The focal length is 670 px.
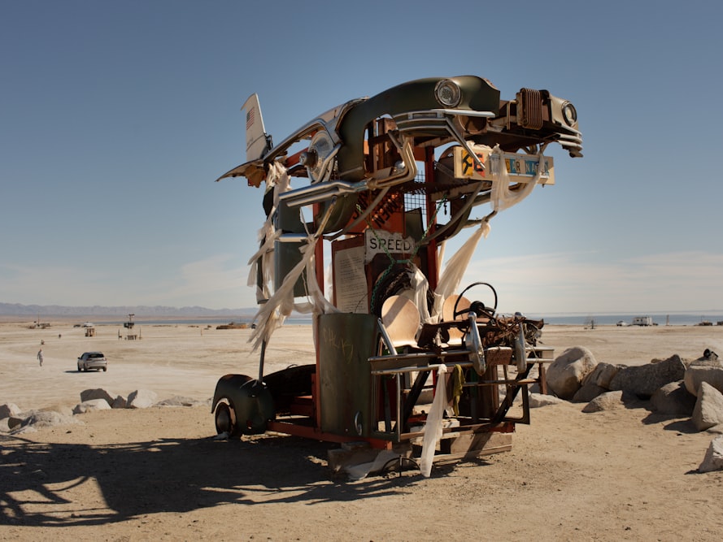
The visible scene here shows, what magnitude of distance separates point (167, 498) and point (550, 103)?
23.4 feet

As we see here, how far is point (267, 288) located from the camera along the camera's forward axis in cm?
1165

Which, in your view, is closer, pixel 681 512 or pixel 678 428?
pixel 681 512

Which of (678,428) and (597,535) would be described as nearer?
(597,535)

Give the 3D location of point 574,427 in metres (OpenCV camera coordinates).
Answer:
(3.79, 2.78, 11.79)

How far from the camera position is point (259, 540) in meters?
6.37

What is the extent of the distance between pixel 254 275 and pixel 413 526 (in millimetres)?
6345

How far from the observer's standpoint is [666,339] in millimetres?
46779

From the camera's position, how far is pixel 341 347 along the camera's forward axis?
9.26 meters

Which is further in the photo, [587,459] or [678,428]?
[678,428]

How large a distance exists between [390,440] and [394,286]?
7.69ft

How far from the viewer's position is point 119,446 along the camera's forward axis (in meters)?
11.5

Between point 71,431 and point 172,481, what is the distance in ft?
16.0

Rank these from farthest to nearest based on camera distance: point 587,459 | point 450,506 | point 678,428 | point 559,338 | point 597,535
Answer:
1. point 559,338
2. point 678,428
3. point 587,459
4. point 450,506
5. point 597,535

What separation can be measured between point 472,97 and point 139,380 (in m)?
25.6

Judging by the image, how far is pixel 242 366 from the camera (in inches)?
1505

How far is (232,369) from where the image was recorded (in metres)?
37.5

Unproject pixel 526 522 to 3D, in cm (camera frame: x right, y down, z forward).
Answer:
(163, 248, 655)

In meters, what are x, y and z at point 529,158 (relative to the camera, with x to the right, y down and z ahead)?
(2.32, -1.57, 9.19)

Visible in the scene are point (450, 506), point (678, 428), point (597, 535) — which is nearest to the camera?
point (597, 535)

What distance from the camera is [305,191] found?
9.66m

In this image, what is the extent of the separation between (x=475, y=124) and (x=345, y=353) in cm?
354

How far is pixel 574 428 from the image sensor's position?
1164 cm
